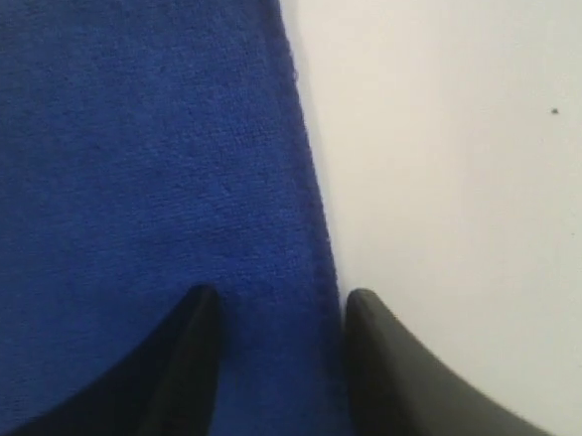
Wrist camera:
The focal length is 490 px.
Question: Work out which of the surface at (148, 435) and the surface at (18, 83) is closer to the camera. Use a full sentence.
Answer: In the depth comparison of the surface at (148, 435) and the surface at (18, 83), the closer one is the surface at (148, 435).

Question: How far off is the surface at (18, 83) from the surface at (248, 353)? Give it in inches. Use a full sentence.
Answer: The distance separating the surface at (248, 353) and the surface at (18, 83) is roughly 3 in.

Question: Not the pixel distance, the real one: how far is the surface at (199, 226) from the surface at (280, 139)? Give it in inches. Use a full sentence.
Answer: The estimated distance from the surface at (280, 139) to the surface at (199, 226) is 1 in.

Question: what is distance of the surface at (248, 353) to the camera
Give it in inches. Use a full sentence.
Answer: The camera is separated from the surface at (248, 353) by 5 in.

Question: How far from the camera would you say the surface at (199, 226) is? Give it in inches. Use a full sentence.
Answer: Looking through the camera, the surface at (199, 226) is about 5 in away.

